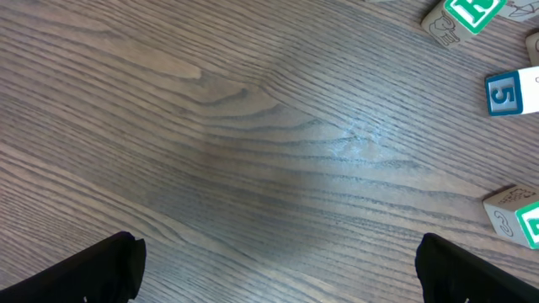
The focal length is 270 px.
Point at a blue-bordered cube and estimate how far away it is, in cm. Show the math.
Position in the image: (511, 87)
Endpoints: (511, 71), (517, 113)
Span in the image = √((517 - 511)² + (113 - 71)²) = 42 px
True span ≈ 2.9 cm
Distance from the camera = focal length · true span / span in the image = 270 · 2.9 / 42 = 18.6 cm
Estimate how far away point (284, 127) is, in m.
0.218
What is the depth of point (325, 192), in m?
0.220
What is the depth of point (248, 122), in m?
0.220
